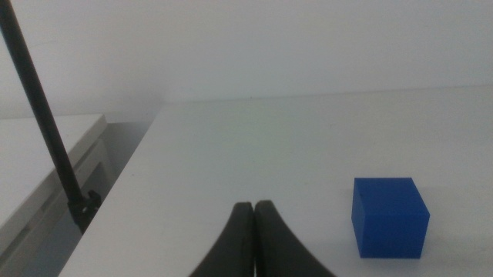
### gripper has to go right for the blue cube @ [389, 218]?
yes

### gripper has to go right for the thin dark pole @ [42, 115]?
no

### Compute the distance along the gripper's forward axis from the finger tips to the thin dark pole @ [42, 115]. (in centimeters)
about 28.7 centimeters

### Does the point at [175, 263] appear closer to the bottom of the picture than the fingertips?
yes

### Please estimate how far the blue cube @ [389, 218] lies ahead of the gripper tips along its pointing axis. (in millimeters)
about 139 millimeters

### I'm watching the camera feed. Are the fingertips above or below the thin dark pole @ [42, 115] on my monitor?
below

